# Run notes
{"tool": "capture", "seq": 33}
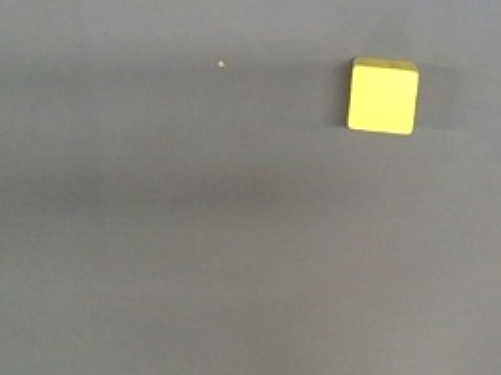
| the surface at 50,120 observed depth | 647 mm |
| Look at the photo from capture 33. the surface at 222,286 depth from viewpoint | 672 mm |
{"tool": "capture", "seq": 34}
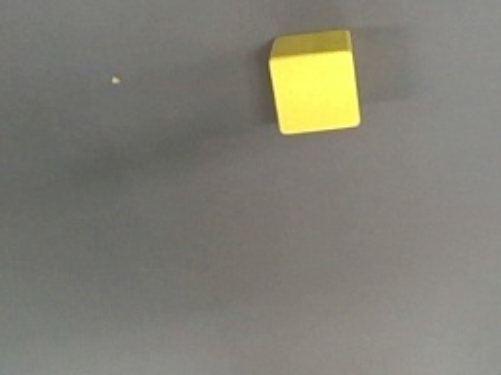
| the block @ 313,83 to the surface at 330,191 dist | 110 mm |
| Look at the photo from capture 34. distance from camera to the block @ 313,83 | 434 mm |
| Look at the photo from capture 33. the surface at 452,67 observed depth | 575 mm |
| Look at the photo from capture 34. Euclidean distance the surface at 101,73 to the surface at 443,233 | 261 mm |
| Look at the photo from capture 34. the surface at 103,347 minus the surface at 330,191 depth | 85 mm |
